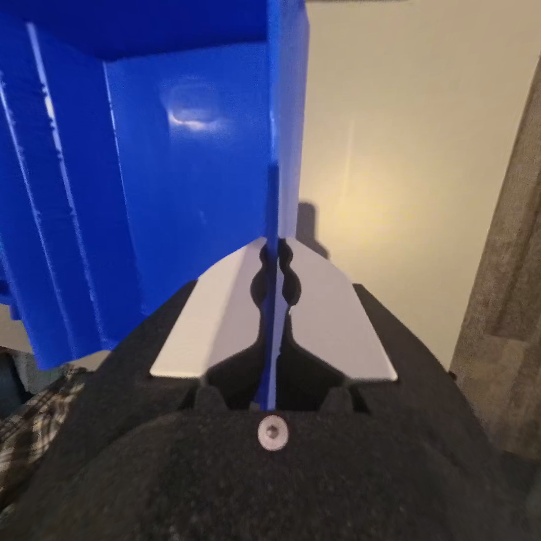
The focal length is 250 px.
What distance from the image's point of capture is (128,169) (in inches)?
9.34

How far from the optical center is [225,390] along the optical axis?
70 millimetres

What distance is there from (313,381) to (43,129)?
25.8cm

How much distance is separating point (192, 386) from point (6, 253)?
0.221 meters

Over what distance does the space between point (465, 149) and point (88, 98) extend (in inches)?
15.29

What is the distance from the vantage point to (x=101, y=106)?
0.215 meters

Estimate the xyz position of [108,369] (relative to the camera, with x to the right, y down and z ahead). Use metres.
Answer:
(-0.041, 0.025, 0.066)

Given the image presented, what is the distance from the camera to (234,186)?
209 mm

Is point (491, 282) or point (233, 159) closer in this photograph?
point (233, 159)

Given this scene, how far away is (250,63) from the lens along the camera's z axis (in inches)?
6.91

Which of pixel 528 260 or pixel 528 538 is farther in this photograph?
pixel 528 260

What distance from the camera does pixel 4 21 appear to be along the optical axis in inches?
6.18

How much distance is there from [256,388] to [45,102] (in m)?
0.257

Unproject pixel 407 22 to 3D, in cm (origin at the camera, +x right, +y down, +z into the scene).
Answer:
(15.6, -28.2, 26.8)

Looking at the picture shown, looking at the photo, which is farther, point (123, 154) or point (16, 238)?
point (123, 154)

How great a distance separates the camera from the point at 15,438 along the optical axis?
0.491 meters

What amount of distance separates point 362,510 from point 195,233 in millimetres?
225

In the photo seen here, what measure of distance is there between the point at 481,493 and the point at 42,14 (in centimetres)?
30.6

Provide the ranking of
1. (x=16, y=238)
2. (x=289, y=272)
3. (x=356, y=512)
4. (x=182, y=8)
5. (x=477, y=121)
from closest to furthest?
(x=356, y=512) < (x=289, y=272) < (x=182, y=8) < (x=16, y=238) < (x=477, y=121)

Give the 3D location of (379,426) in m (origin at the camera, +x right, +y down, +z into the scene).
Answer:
(0.022, 0.031, 0.052)

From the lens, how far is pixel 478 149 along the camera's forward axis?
28.0cm

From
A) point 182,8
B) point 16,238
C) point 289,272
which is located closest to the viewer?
point 289,272

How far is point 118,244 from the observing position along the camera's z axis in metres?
0.256
